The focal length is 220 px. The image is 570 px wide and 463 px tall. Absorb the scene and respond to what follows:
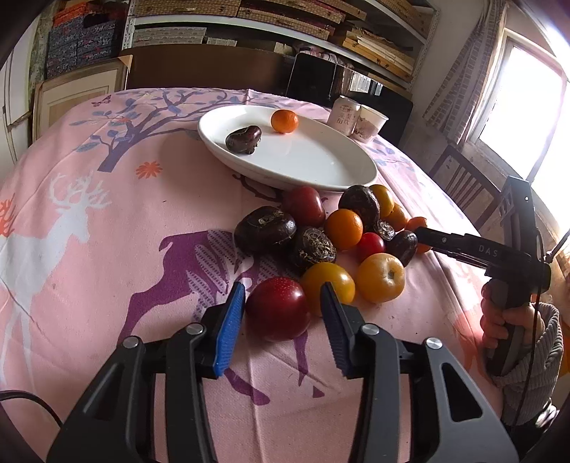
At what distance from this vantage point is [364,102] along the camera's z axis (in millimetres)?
1137

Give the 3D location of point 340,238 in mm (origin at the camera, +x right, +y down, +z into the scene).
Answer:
(49, 4, 183)

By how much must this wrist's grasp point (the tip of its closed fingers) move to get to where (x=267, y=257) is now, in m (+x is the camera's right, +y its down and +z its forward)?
(-0.012, -0.017, 0.043)

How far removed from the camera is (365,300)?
0.17 meters

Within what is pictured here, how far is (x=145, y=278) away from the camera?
129 millimetres

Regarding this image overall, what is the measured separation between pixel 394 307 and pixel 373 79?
1.50 meters

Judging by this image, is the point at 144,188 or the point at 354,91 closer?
the point at 144,188

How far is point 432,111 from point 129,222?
174.0 centimetres

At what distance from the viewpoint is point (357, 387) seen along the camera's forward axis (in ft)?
0.38

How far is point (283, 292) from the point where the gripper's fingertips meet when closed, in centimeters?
1.5

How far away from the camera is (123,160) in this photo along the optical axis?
202 millimetres

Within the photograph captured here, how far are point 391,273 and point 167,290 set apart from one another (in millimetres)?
166

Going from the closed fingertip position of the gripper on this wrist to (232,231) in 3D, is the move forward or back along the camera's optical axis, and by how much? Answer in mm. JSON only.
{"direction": "forward", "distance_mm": 51}

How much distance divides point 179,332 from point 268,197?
0.17 m

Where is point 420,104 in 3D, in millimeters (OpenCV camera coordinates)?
(1022, -963, 1172)

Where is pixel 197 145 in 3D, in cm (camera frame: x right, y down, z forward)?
(-11.4, -11.9, 26.0)

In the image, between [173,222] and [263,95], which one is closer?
[173,222]

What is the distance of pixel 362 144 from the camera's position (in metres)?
0.46

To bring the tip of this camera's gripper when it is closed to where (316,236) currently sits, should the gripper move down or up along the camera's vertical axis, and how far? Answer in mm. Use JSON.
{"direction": "up", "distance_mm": 33}

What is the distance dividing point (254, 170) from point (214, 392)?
0.17 m

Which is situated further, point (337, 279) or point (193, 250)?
point (193, 250)

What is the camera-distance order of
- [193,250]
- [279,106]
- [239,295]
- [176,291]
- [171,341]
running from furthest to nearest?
[279,106]
[193,250]
[176,291]
[239,295]
[171,341]

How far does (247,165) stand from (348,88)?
4.095 feet

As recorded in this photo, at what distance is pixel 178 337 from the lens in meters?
0.07

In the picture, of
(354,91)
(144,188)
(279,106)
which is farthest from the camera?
(354,91)

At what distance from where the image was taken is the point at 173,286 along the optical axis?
0.437ft

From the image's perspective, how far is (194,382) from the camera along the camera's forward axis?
0.166ft
